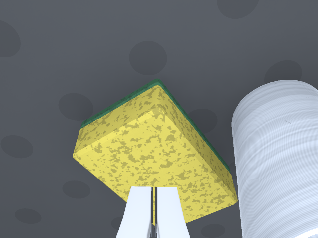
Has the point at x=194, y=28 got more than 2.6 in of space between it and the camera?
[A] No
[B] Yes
B
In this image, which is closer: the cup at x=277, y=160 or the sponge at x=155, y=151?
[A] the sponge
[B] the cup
B
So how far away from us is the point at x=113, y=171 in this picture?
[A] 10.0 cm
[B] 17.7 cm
B
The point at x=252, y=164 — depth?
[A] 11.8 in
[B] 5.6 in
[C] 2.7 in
B
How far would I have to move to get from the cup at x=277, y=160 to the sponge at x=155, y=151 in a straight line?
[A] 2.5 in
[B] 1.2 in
A
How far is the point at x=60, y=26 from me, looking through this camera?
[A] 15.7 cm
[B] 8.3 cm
A
